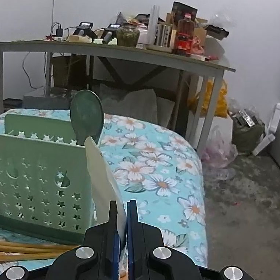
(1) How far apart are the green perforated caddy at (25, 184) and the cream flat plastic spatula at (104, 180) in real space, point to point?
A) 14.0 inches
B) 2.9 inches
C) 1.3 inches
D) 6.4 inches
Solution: D) 6.4 inches
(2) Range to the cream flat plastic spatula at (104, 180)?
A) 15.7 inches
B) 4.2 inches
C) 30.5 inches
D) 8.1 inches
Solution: B) 4.2 inches
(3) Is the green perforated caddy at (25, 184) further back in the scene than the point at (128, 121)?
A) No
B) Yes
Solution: A) No
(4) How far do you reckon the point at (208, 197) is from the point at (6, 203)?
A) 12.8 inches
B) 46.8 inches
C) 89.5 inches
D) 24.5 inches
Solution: B) 46.8 inches
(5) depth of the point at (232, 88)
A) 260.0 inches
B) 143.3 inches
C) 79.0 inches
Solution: C) 79.0 inches
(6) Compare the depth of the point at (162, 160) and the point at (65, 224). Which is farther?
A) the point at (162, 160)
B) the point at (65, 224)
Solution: A) the point at (162, 160)
